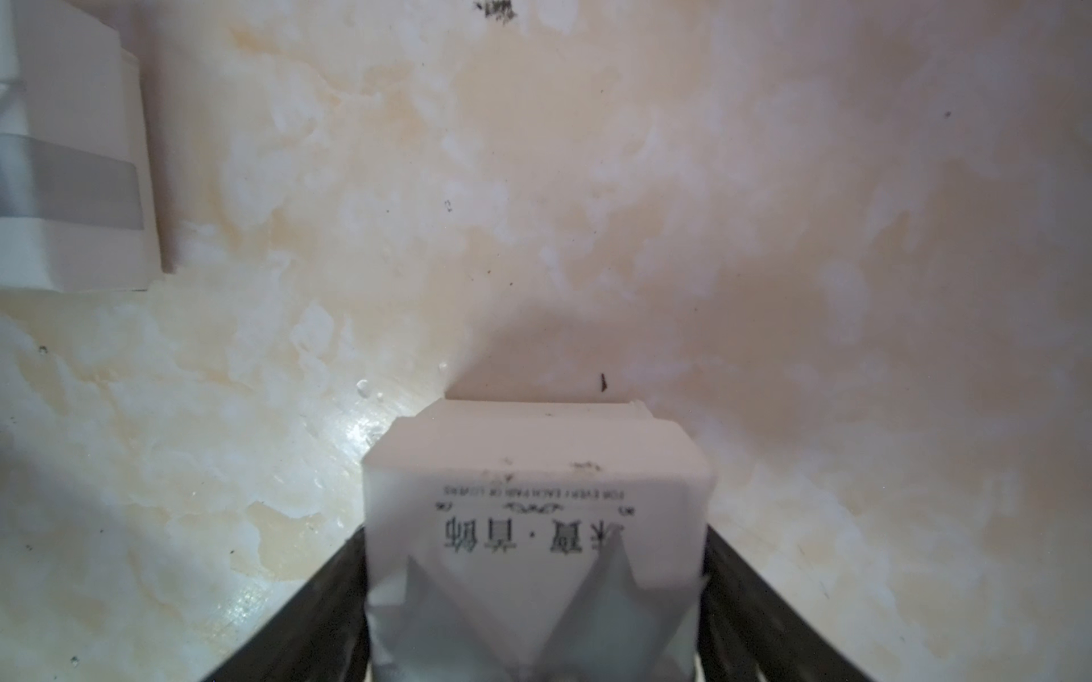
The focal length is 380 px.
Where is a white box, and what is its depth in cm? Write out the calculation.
Position in the image: (483, 477)
Edges: (365, 532), (704, 536)
Apparent span = √((704 - 365)² + (536 - 532)²) = 339 px
Actual span ≈ 7.1 cm
Distance from the camera = focal length · actual span / apparent span = 380 · 7.1 / 339 = 8.0 cm
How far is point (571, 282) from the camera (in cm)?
12.9
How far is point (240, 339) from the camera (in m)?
0.140
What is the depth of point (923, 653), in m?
0.134
